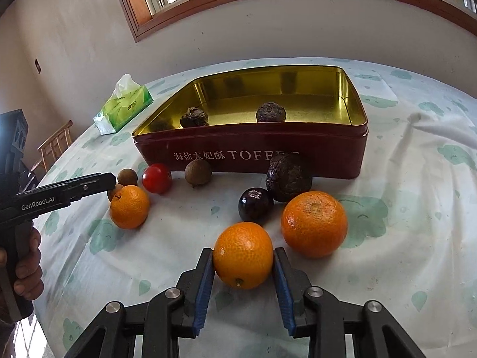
How wide must the gripper open to fit around the orange at (x=242, y=254) in mm?
Width-wise, the orange at (x=242, y=254) comes in at 33 millimeters.
Tell me the distance from the viewpoint to the dark wrinkled fruit at (x=288, y=178). I need it in mm.
The depth of the dark wrinkled fruit at (x=288, y=178) is 142 millimeters.
Measure the dark round fruit at (x=255, y=203) to the dark wrinkled fruit at (x=288, y=178), straight line. I need it in mm.
The distance from the dark round fruit at (x=255, y=203) to the dark wrinkled fruit at (x=288, y=178) is 30 millimeters.
